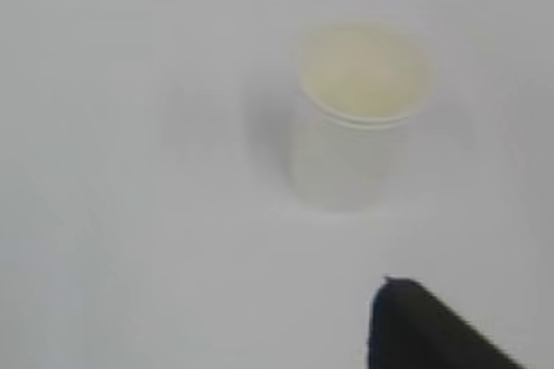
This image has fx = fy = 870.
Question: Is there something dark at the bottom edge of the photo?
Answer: yes

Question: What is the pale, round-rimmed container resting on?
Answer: a plain white surface

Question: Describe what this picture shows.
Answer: A blurry view of a single pale cup standing on a plain white surface, with a dark pointed shape, probably part of the gripper, at the bottom right.

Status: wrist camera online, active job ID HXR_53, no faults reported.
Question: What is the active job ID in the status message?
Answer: HXR_53

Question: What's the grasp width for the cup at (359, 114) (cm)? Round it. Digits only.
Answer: 5

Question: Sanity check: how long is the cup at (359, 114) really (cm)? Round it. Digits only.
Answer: 10

